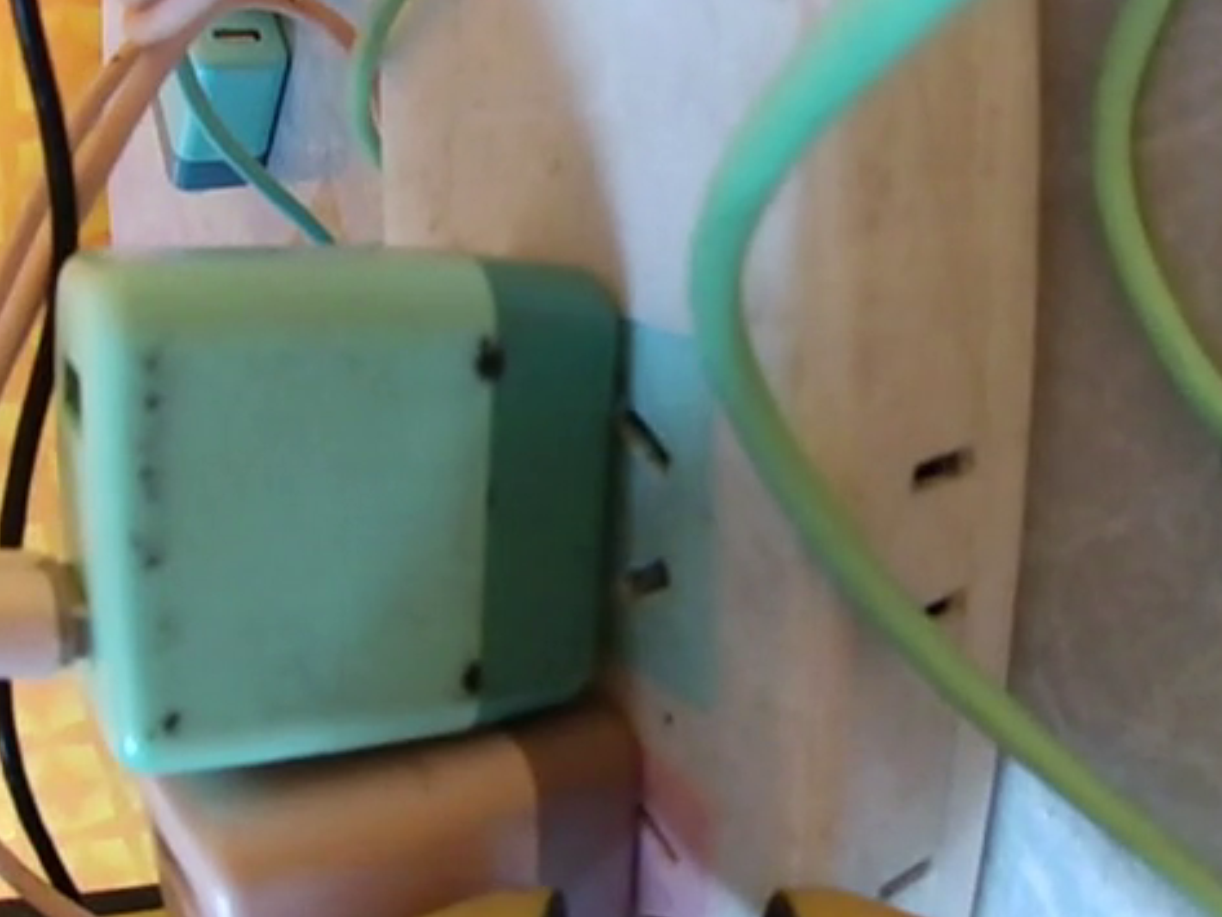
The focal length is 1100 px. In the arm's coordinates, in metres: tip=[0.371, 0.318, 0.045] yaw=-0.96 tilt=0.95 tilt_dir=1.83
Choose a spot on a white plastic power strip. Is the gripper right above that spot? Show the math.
White plastic power strip: at (843, 277)
Where the gripper would land: (752, 858)
Gap right in the picture: about 0.005 m
Gap up in the picture: about 0.054 m
Picture right, in the arm's axes = (cos(yaw), sin(yaw)) = (cos(-0.96), sin(-0.96)) = (0.574, -0.819)
Picture up, in the arm's axes = (-sin(yaw), cos(yaw)) = (0.819, 0.574)
Move = gap right * picture right + gap up * picture up = 0.005 * (0.574, -0.819) + 0.054 * (0.819, 0.574) = (0.047, 0.027) m
Target = tip + move = (0.371, 0.318) + (0.047, 0.027) = (0.418, 0.345) m
Length of the move = sqrt(0.047^2 + 0.027^2) = 0.054 m
Lined up (within 0.02 m)? 0.054 >= 0.02, so no
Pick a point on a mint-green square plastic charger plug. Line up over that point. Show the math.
Mint-green square plastic charger plug: at (326, 497)
Where the gripper would land: (752, 858)
Gap right in the picture: about -0.020 m
Gap up in the picture: about 0.037 m
Picture right, in the arm's axes = (cos(yaw), sin(yaw)) = (cos(-0.96), sin(-0.96)) = (0.574, -0.819)
Picture up, in the arm's axes = (-sin(yaw), cos(yaw)) = (0.819, 0.574)
Move = gap right * picture right + gap up * picture up = -0.020 * (0.574, -0.819) + 0.037 * (0.819, 0.574) = (0.019, 0.038) m
Target = tip + move = (0.371, 0.318) + (0.019, 0.038) = (0.390, 0.356) m
Length of the move = sqrt(0.019^2 + 0.038^2) = 0.042 m
Lined up before the move (within 0.02 m)? 0.042 >= 0.02, so no
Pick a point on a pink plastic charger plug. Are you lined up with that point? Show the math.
Pink plastic charger plug: at (378, 833)
Where the gripper would land: (752, 858)
Gap right in the picture: about -0.019 m
Gap up in the picture: about 0.004 m
Picture right, in the arm's axes = (cos(yaw), sin(yaw)) = (cos(-0.96), sin(-0.96)) = (0.574, -0.819)
Picture up, in the arm's axes = (-sin(yaw), cos(yaw)) = (0.819, 0.574)
Move = gap right * picture right + gap up * picture up = -0.019 * (0.574, -0.819) + 0.004 * (0.819, 0.574) = (-0.008, 0.018) m
Target = tip + move = (0.371, 0.318) + (-0.008, 0.018) = (0.363, 0.336) m
Length of the move = sqrt((-0.008)^2 + 0.018^2) = 0.01970 m
Lined up (within 0.02 m)? 0.01970 < 0.02, so yes
